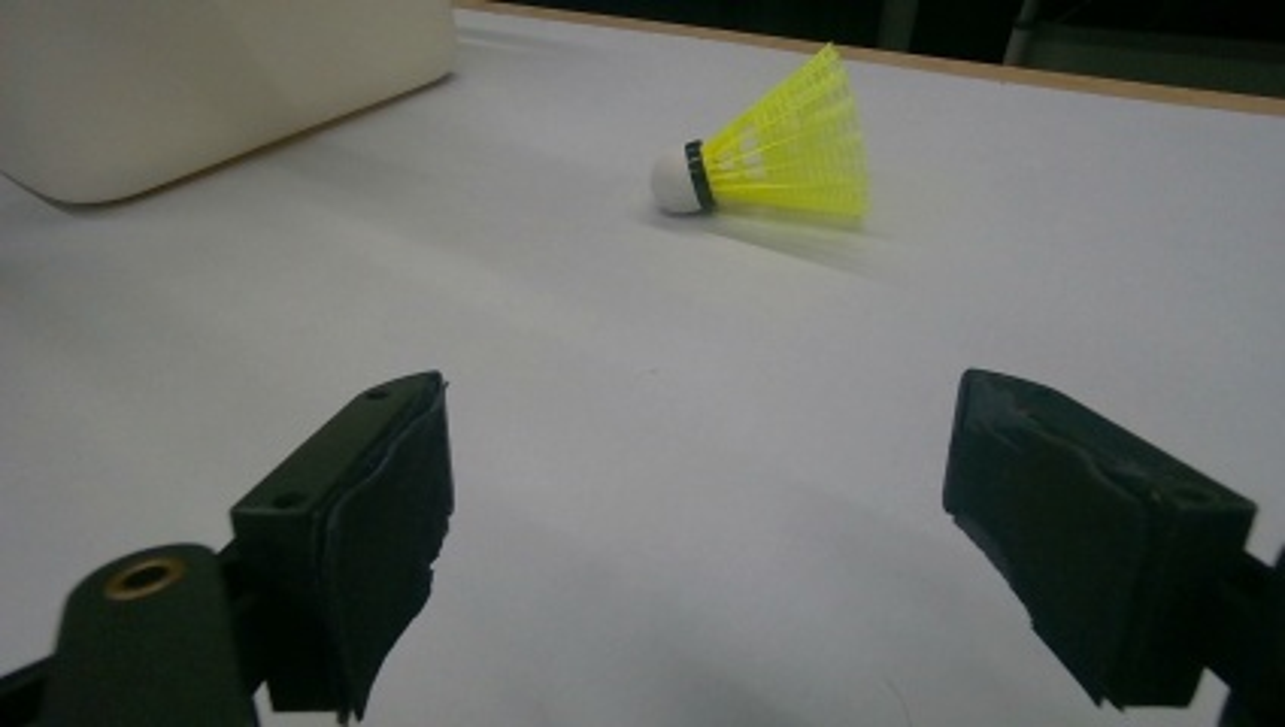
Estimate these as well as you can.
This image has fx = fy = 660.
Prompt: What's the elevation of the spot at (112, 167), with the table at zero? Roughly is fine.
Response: 2 centimetres

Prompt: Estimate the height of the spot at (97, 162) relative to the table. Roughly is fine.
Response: 2 centimetres

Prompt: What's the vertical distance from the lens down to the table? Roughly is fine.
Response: 13 centimetres

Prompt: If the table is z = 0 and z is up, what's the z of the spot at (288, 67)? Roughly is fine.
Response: 4 centimetres

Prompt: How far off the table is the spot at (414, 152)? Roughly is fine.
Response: 0 centimetres

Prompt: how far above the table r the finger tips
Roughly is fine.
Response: 5 centimetres

